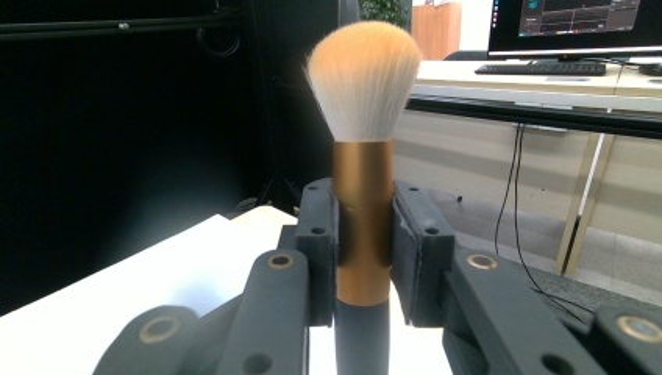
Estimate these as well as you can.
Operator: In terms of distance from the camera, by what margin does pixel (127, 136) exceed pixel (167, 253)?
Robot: 2.3 ft
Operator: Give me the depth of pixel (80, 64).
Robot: 3.5 ft
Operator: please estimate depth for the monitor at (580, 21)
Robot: 4.2 ft
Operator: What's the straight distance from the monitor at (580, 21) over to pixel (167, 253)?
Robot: 5.2 ft
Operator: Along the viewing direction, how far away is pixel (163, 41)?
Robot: 4.1 ft
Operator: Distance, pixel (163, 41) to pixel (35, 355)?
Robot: 3.9 ft
